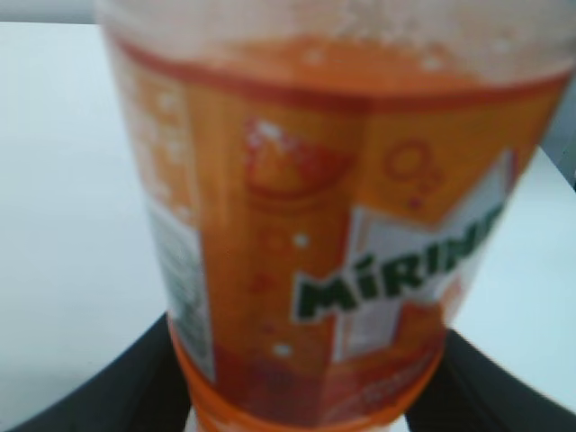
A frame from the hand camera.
sensor-to-surface at (121,220) distance (cm): 25.1
sensor-to-surface at (79,264) distance (cm): 22.6
sensor-to-surface at (77,409) distance (cm): 7.2
sensor-to-surface at (523,252) distance (cm): 24.6
sensor-to-surface at (26,229) distance (cm): 24.4
sensor-to-surface at (82,39) distance (cm): 43.2
the surface at (69,42) distance from lens (cm): 42.6
estimated 3D distance, the surface at (82,39) to the surface at (79,264) (cm): 29.4
